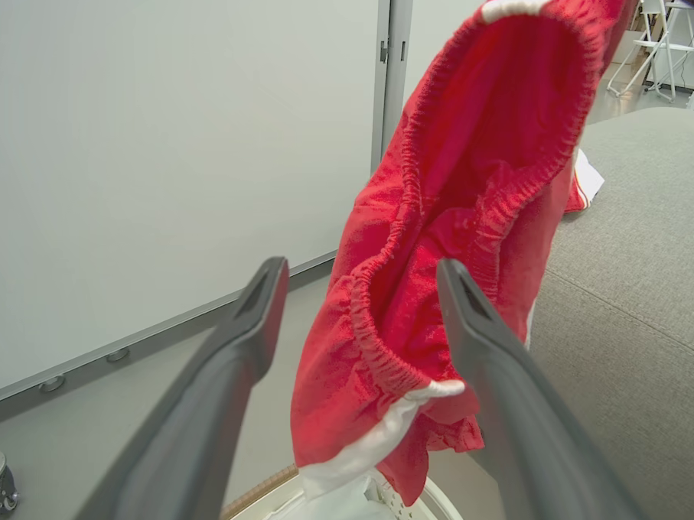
camera-nearest of point (219, 47) and point (58, 394) = Point (219, 47).
point (679, 506) to point (633, 470) dist = 4.2 cm.
camera range to point (633, 470) = 33.7 cm.
closer to viewer point (394, 108) vs point (77, 261) = Point (77, 261).
range to point (679, 506) = 31.3 cm.
